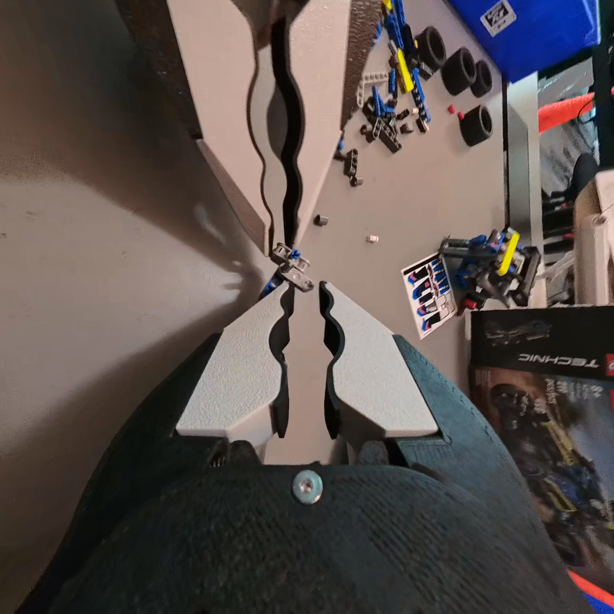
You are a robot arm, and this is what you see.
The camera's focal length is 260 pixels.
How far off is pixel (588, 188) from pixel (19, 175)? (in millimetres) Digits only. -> 537
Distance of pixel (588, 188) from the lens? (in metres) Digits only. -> 0.326
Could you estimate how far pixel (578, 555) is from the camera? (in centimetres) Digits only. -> 24.3
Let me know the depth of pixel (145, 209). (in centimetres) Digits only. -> 14.4
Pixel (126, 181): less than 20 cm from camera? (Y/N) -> Y.
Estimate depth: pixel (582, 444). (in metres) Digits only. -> 0.242
